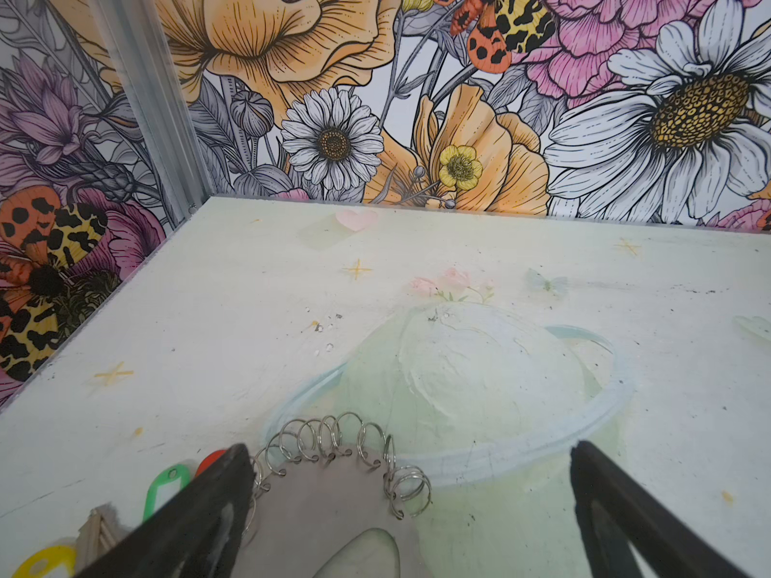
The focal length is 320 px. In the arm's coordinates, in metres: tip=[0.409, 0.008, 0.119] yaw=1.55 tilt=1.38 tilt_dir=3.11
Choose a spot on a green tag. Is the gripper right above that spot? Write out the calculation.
Green tag: at (165, 488)
Where the gripper would land: (396, 573)
Error right in the picture ≈ -0.128 m
Error up in the picture ≈ 0.033 m
Picture right, in the arm's axes = (cos(yaw), sin(yaw)) = (cos(1.55), sin(1.55)) = (0.021, 1.000)
Picture up, in the arm's axes = (-sin(yaw), cos(yaw)) = (-1.000, 0.021)
Move = error right × picture right + error up × picture up = -0.128 × (0.021, 1.000) + 0.033 × (-1.000, 0.021) = (-0.036, -0.127) m
Goal = tip + move = (0.409, 0.008) + (-0.036, -0.127) = (0.373, -0.119) m
Distance to move = √((-0.036)² + (-0.127)²) = 0.132 m
Lined up (within 0.02 m)? 0.132 ≥ 0.02, so no
